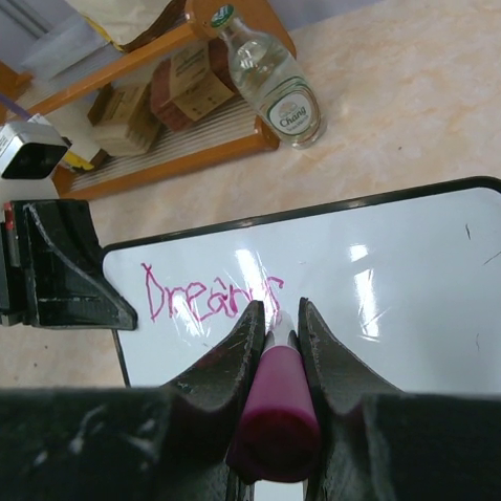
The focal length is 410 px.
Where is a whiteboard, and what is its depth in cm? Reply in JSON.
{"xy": [417, 275], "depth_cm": 21.9}
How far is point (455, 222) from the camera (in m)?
0.207
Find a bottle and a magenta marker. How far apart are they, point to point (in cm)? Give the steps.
Bottle: at (266, 73), depth ≈ 40.8 cm
Magenta marker: at (276, 445), depth ≈ 6.6 cm
Offset in the image plane ≈ 21.2 cm
Depth offset = 40.8 - 6.6 = 34.2 cm
Distance = sqrt(offset in the image plane^2 + depth offset^2) = sqrt(21.2^2 + 34.2^2) = 40.2 cm
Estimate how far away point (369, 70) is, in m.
0.490
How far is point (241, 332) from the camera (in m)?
0.114
